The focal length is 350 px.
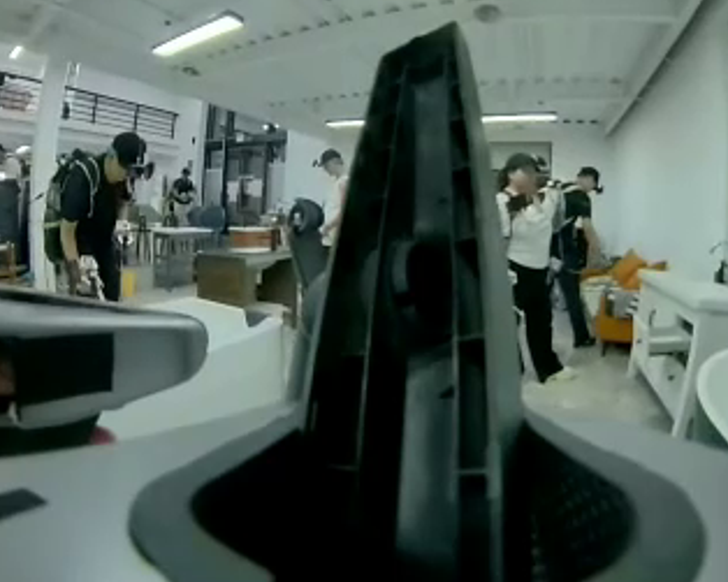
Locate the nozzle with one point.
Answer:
(416, 328)

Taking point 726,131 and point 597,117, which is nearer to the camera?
point 726,131

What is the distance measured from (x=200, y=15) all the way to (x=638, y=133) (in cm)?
491.5

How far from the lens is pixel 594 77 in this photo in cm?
314.7

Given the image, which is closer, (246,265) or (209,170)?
(246,265)

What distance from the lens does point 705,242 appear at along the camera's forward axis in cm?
175.8

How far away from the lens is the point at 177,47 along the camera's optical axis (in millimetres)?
2575

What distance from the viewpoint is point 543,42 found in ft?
8.57

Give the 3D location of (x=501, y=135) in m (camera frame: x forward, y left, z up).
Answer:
(4.458, -1.985, 2.233)

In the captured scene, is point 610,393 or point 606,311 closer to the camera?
point 610,393

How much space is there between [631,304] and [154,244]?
5.31m

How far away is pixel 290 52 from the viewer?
2939 millimetres

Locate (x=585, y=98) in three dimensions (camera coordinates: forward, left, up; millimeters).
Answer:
(3379, -2749, 2354)

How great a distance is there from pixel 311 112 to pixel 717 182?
458.6 centimetres

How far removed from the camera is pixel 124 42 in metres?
2.92

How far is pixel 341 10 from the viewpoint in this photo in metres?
2.46

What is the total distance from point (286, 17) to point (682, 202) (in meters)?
3.89

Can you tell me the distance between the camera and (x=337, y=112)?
14.305ft
